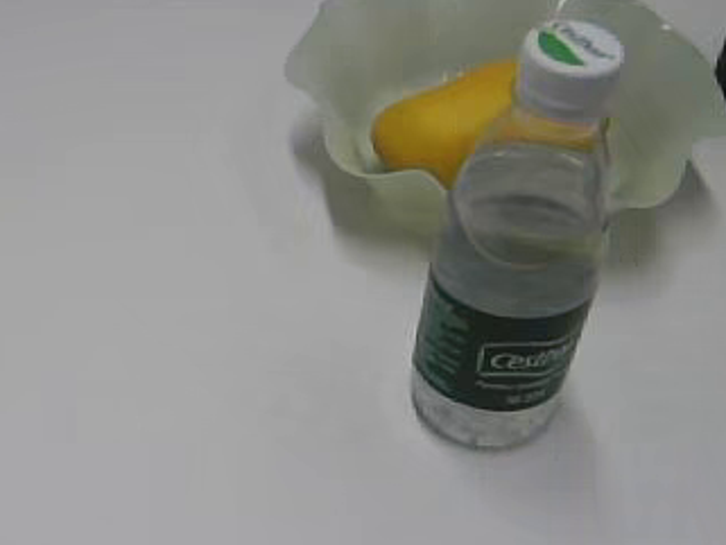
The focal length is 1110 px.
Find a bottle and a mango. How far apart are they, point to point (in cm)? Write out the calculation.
Bottle: pixel (521, 247), depth: about 37.7 cm
Mango: pixel (430, 130), depth: about 53.0 cm
Difference across the image: about 7.3 cm
Depth difference = 53.0 - 37.7 = 15.3 cm
Straight-line distance = sqrt(difference across the image^2 + depth difference^2) = sqrt(7.3^2 + 15.3^2) = 17.0 cm
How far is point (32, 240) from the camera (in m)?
0.53
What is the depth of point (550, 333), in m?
0.40
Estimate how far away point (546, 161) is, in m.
0.36
